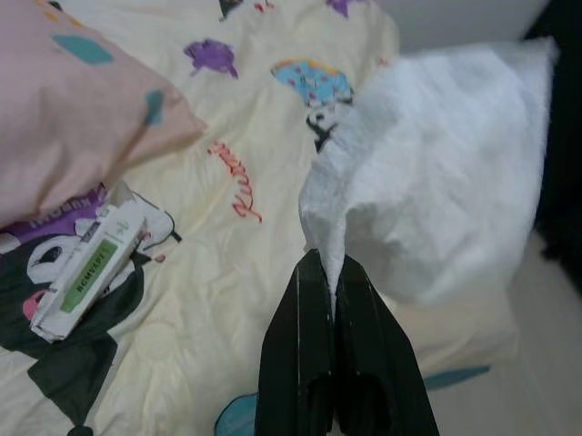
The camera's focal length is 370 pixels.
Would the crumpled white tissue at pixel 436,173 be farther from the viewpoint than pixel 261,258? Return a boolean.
false
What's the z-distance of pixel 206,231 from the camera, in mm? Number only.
434
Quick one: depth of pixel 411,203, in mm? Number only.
112
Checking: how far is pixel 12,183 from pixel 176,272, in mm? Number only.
173
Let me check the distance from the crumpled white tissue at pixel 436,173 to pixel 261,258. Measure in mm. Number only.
331
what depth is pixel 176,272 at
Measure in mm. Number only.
398
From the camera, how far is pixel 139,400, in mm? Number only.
350
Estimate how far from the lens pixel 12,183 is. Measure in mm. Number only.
335
